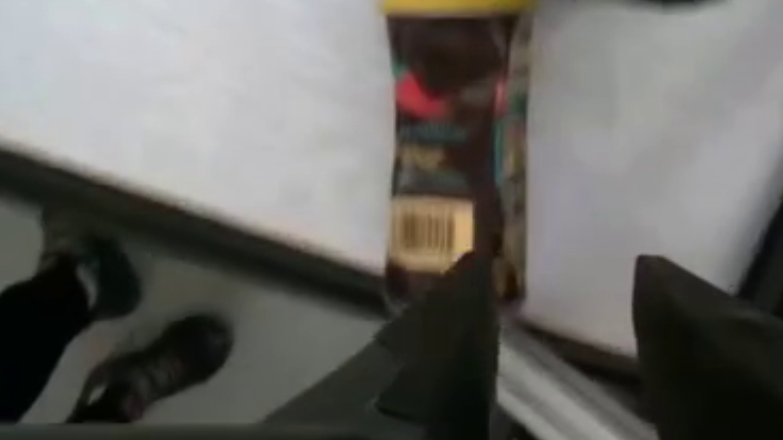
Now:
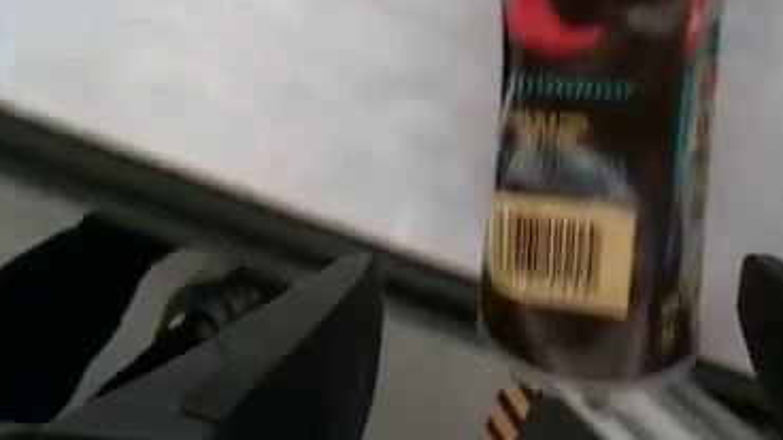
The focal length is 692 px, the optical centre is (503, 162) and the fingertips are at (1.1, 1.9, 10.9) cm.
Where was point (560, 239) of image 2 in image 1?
[431, 224]
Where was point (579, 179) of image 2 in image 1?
[440, 187]
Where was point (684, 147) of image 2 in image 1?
[501, 167]
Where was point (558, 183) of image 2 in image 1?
[427, 190]
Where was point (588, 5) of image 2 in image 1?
[439, 88]
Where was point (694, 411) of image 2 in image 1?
[556, 373]
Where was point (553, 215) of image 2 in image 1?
[425, 209]
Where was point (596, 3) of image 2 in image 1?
[444, 86]
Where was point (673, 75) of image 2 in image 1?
[489, 126]
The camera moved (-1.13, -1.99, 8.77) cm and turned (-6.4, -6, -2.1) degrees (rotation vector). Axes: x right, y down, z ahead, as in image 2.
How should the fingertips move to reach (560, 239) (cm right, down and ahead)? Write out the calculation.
Same point in image 1: (431, 224)
Lens distortion: small
Corrected for the turn = (431, 224) rotated by (6.4, 6, 2.1) degrees = (503, 145)
Parallax in y = 145 - 239 = -94 px
Pixels from centre = 145 - 162 = -17 px
Depth = (focal length * move down - pixels from centre * move ahead) / parallax = (692 * (-1.99) - (-17) * 8.77) / (-94) = (-1377.08 - (-149.09)) / (-94) = -1227.99 / (-94) = 13.1 cm
Right of the camera = (x - centre x) * depth / focal length = (560 - 503) * 13.1 / 692 = 1.1 cm
Down from the camera = (y - centre y) * depth / focal length = (239 - 162) * 13.1 / 692 = 1.5 cm
Offset = (right, down, depth) - fingertips = (1.1, 1.5, 13.1) - (1.1, 1.9, 10.9) = (0.0, -0.4, 2.2) cm
Would the fingertips close on that exact spot? no
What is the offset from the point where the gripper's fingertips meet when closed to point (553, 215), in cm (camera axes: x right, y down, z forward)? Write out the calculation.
Same point in image 1: (425, 209)
Lens distortion: small
Corrected for the turn = (425, 209) rotated by (6.4, 6, 2.1) degrees = (498, 130)
Parallax in y = 130 - 215 = -85 px
Pixels from centre = 130 - 162 = -32 px
Depth = (focal length * move down - pixels from centre * move ahead) / parallax = (692 * (-1.99) - (-32) * 8.77) / (-85) = (-1377.08 - (-280.64)) / (-85) = -1096.44 / (-85) = 12.9 cm
Right of the camera = (x - centre x) * depth / focal length = (553 - 503) * 12.9 / 692 = 0.9 cm
Down from the camera = (y - centre y) * depth / focal length = (215 - 162) * 12.9 / 692 = 1.0 cm
Offset = (right, down, depth) - fingertips = (0.9, 1.0, 12.9) - (1.1, 1.9, 10.9) = (-0.2, -0.9, 2.0) cm
Would the fingertips close on that exact spot? no
